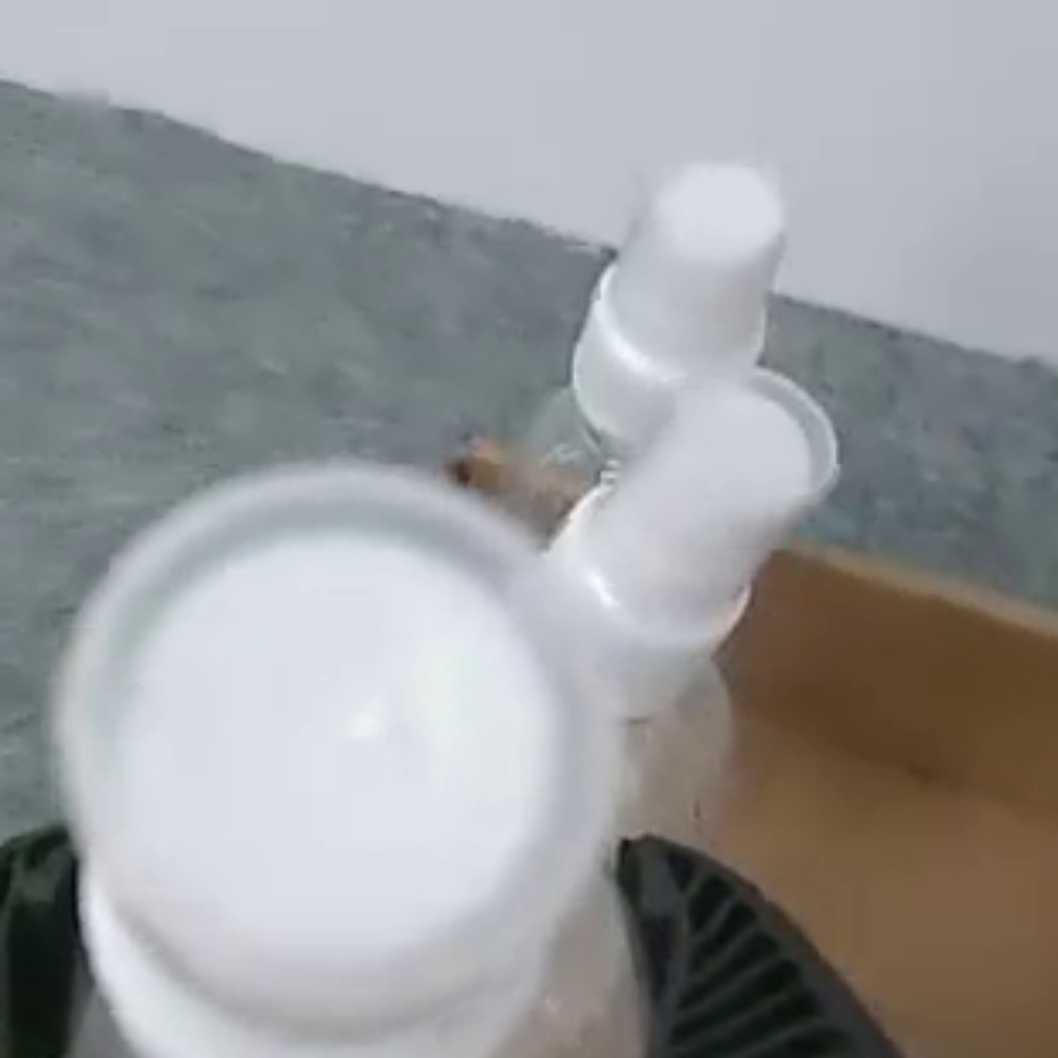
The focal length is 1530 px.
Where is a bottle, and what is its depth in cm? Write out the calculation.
Location: (680, 298)
Edges: (591, 297), (743, 373)
Apparent span = √((743 - 591)² + (373 - 297)²) = 170 px
Actual span ≈ 2.2 cm
Distance from the camera = focal length × actual span / apparent span = 1530 × 2.2 / 170 = 19.8 cm
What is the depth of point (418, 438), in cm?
36.7
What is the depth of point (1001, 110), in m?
0.330
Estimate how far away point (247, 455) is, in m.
0.364
